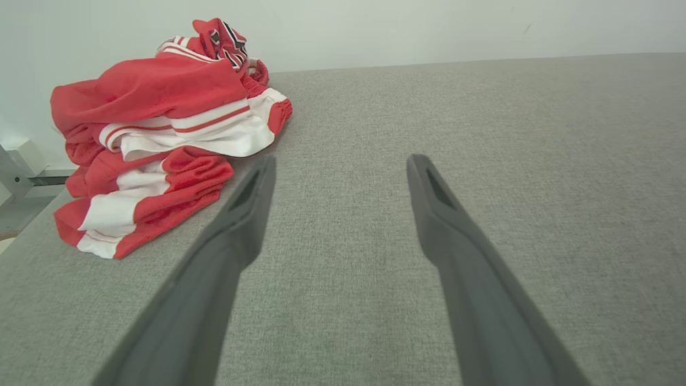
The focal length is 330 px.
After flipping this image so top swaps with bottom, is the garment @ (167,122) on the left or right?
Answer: Left.
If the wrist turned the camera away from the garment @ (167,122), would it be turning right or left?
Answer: Right.
